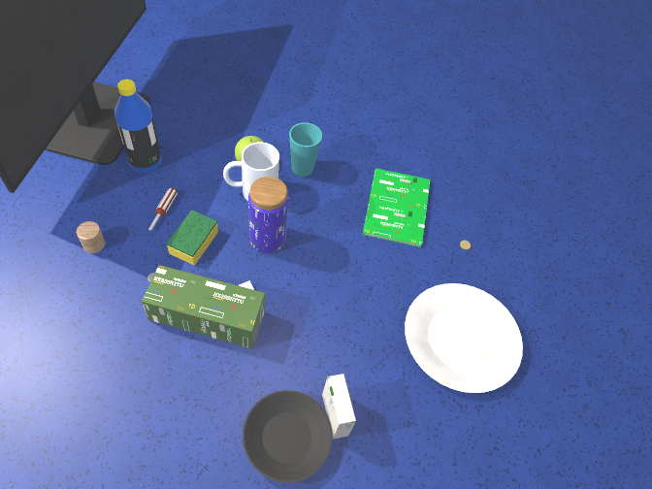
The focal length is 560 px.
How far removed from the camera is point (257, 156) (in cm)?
111.3

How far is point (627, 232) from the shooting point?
3.901ft

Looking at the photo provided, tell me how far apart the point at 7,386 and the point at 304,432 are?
48.9cm

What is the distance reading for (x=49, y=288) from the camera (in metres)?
0.985

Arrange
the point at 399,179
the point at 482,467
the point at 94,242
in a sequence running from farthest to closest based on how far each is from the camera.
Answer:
the point at 399,179
the point at 94,242
the point at 482,467

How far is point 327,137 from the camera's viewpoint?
1256 millimetres

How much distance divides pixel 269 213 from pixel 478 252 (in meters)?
0.436

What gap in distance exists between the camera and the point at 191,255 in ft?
3.320

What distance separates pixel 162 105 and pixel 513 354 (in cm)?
90.7

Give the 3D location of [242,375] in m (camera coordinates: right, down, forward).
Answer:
(-0.142, 0.221, 0.936)

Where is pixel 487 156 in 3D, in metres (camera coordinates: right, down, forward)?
(0.359, -0.196, 1.270)

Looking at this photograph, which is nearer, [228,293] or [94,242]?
[228,293]

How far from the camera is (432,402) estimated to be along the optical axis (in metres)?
0.946

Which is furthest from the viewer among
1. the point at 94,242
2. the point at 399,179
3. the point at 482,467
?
the point at 399,179

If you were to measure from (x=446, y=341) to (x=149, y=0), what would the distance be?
1.165m

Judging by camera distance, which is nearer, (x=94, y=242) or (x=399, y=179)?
(x=94, y=242)

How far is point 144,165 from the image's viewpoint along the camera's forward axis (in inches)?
44.56

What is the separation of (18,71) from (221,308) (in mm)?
519

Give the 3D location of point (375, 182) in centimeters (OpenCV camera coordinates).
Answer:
(10.4, -13.0, 118.4)

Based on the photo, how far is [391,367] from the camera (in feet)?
3.191

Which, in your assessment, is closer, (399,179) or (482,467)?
(482,467)

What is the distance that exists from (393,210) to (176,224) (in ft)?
1.436

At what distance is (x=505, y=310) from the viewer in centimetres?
103.6
